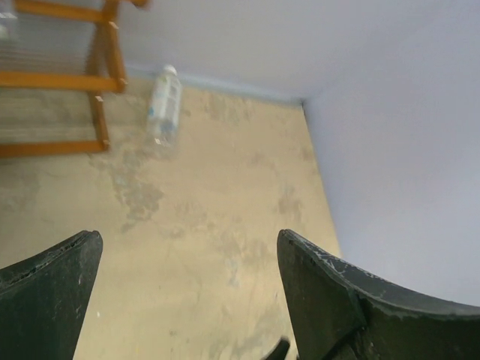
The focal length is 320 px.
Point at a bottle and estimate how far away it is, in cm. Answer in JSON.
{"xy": [163, 121], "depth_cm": 62.9}
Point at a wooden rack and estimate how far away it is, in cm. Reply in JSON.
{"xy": [92, 82], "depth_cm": 47.1}
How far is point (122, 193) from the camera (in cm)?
60.7
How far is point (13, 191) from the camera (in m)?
0.52
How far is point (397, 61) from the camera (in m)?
0.77
